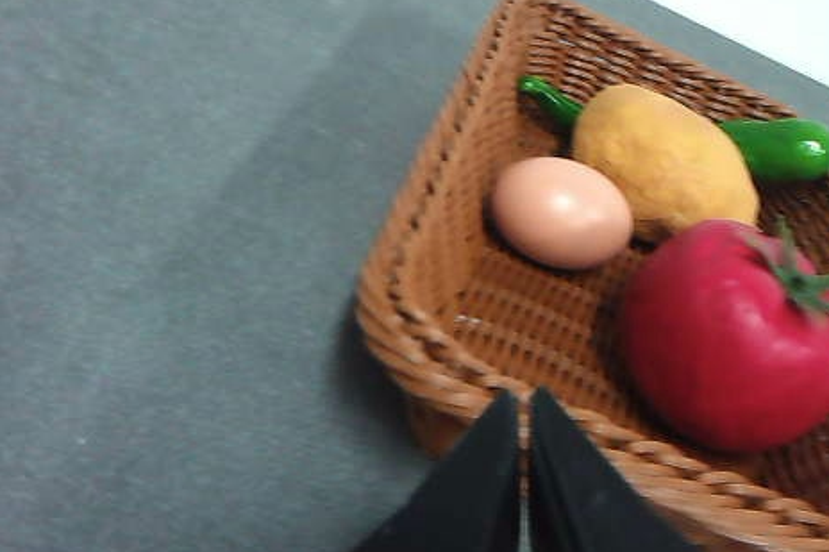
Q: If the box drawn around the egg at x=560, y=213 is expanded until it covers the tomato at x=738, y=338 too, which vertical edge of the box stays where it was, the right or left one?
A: left
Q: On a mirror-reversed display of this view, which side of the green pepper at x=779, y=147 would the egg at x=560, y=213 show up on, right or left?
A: right
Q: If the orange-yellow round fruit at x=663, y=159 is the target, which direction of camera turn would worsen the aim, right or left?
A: left
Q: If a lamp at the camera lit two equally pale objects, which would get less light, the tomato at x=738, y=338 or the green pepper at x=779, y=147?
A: the green pepper
